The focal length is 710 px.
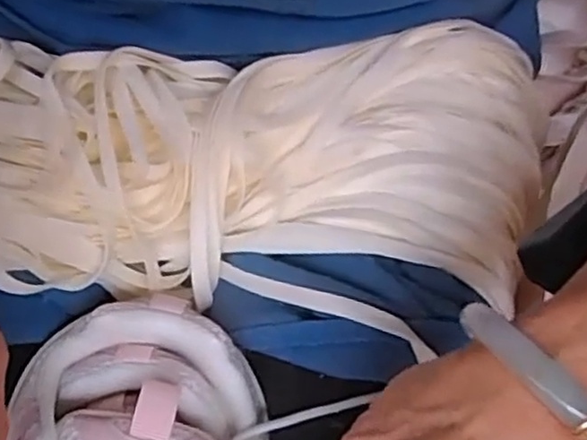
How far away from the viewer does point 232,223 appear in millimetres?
334

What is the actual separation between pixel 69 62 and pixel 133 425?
0.523 feet

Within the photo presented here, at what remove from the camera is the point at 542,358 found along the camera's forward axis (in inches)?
7.60

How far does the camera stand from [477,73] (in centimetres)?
35.6

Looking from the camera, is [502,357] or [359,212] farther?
[359,212]

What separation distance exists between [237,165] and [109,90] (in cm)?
6.6

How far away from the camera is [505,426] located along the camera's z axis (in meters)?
0.192

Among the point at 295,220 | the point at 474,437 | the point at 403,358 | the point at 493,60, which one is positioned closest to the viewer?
the point at 474,437

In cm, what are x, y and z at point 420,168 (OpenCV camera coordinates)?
(5.7, -2.4, 32.6)

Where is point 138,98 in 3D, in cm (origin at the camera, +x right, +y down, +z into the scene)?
(-7.0, -5.5, 31.5)

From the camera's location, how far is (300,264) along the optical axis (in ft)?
1.053

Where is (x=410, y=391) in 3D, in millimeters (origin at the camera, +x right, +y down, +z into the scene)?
(34, 50, 210)

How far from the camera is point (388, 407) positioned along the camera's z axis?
0.704ft

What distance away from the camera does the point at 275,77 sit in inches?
13.40

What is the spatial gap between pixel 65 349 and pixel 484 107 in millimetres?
227

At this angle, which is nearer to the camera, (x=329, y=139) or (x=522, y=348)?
(x=522, y=348)

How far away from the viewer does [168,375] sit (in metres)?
0.292

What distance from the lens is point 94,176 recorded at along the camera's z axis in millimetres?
309

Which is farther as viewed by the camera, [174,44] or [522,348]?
[174,44]

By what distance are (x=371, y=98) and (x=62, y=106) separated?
0.142m

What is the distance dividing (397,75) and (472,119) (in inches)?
1.66

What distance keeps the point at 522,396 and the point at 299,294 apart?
0.442ft

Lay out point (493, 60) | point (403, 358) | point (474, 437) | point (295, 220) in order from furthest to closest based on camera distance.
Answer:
point (493, 60)
point (295, 220)
point (403, 358)
point (474, 437)
